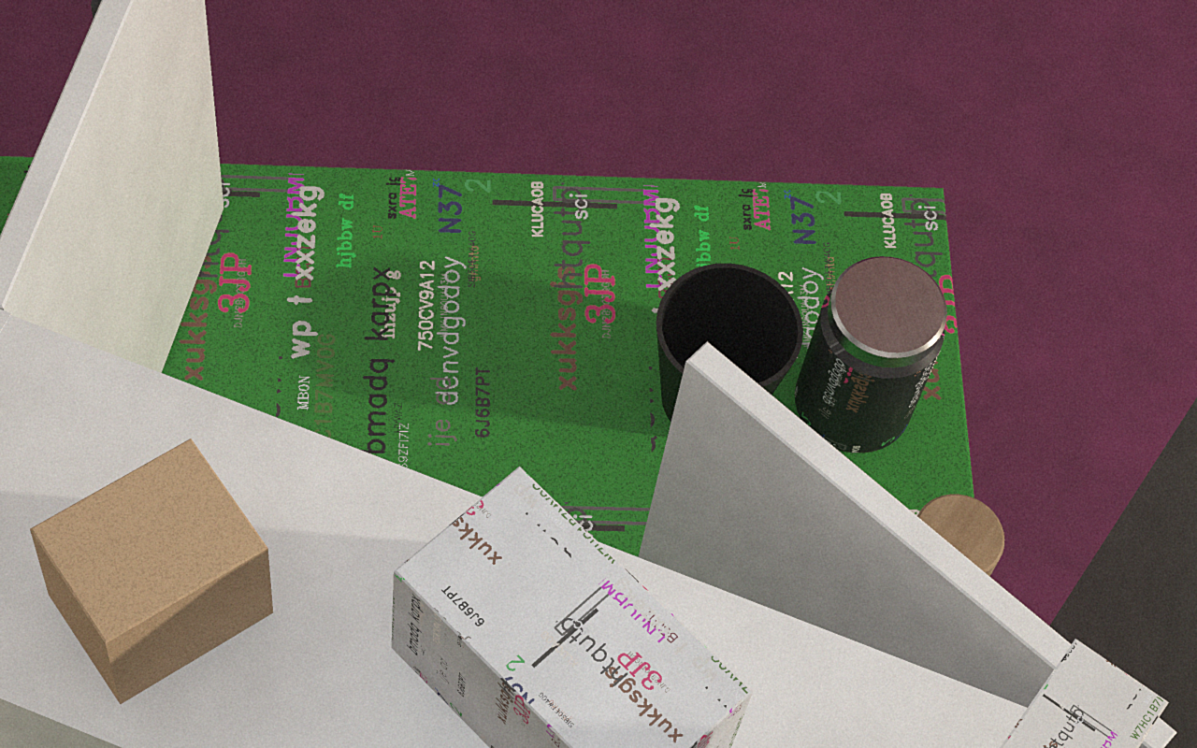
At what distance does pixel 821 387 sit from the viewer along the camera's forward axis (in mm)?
1347

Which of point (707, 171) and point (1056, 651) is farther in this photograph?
point (707, 171)

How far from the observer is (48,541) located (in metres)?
0.92

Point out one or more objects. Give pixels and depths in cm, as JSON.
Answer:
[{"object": "box", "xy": [154, 569], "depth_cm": 91.4}]

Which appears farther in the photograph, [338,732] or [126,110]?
[126,110]

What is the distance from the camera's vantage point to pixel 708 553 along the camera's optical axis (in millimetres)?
1170

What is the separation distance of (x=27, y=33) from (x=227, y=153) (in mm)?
245

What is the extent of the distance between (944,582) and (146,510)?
33.4cm

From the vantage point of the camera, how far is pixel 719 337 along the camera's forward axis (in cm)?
139.5

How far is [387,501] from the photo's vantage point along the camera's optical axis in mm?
1008

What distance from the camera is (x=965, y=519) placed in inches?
51.61

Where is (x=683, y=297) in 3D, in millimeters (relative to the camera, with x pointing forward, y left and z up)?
(1352, -47, 43)

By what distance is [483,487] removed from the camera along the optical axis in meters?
1.36

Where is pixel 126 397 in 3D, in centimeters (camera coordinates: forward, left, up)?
(102.0, 19.9, -1.0)

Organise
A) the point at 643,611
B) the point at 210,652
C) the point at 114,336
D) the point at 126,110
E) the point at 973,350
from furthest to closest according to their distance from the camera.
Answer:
1. the point at 973,350
2. the point at 114,336
3. the point at 126,110
4. the point at 210,652
5. the point at 643,611

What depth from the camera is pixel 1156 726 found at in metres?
0.99

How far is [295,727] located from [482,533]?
0.381 ft

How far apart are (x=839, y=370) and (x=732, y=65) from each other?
1.18 meters
